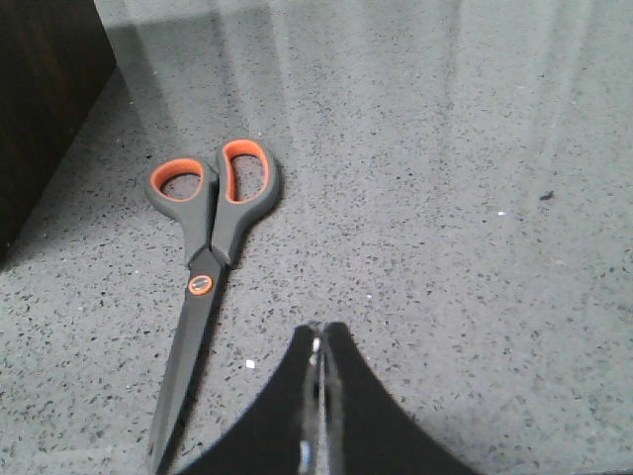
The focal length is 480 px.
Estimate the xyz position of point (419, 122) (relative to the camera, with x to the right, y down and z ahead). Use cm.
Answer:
(6.7, -7.1, 32.6)

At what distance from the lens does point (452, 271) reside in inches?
8.94

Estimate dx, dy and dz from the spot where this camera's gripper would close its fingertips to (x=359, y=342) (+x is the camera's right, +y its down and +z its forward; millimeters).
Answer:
(16, 17, 87)

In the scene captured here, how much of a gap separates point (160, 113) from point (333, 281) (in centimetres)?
21.9

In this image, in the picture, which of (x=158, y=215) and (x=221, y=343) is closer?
(x=221, y=343)

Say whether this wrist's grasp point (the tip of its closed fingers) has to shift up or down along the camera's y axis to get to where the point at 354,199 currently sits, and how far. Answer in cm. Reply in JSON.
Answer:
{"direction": "up", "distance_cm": 4.8}

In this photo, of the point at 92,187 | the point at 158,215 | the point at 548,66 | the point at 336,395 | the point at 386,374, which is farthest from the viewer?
the point at 548,66

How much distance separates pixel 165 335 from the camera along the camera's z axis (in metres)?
0.216

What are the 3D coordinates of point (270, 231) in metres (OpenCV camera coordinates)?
(-0.027, 0.002, 0.260)

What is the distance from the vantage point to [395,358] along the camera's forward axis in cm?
19.7

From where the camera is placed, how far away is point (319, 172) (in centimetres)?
29.5

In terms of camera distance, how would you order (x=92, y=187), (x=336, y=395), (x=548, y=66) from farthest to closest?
(x=548, y=66)
(x=92, y=187)
(x=336, y=395)

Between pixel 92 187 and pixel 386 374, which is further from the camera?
pixel 92 187

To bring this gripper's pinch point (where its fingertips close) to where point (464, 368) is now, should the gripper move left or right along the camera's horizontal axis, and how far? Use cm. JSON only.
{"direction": "right", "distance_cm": 5.6}

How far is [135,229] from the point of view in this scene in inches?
10.71

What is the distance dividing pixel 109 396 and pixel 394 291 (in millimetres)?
128

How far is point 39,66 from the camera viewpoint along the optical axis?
0.305 metres

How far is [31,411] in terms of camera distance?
0.195m

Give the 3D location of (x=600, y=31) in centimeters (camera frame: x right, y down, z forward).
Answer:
(23.0, -16.1, 40.1)

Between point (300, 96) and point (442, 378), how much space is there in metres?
0.248

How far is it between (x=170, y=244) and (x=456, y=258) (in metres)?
0.148

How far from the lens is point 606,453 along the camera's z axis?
163 millimetres

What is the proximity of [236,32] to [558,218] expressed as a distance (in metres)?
0.359

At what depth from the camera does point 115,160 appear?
12.78 inches

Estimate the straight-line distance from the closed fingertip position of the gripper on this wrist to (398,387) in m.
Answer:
0.082

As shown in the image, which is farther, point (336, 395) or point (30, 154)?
point (30, 154)

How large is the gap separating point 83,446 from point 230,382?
58 millimetres
